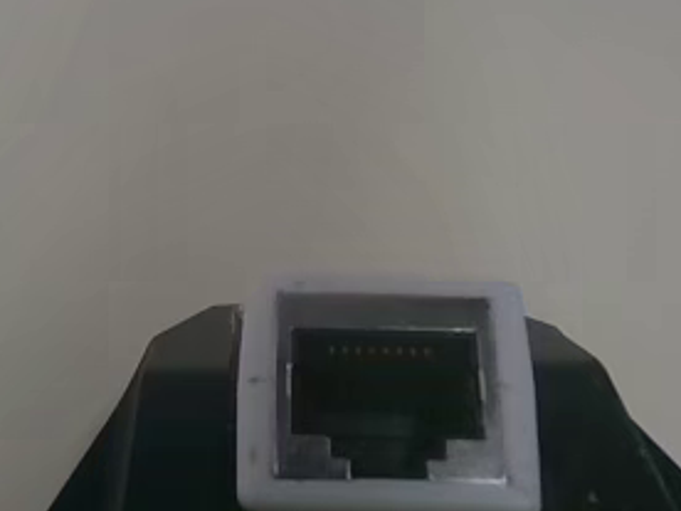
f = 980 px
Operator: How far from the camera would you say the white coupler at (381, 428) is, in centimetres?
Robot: 7.0 cm
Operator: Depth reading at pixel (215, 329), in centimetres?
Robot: 8.1 cm
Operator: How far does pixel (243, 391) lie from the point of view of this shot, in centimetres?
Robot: 7.1 cm
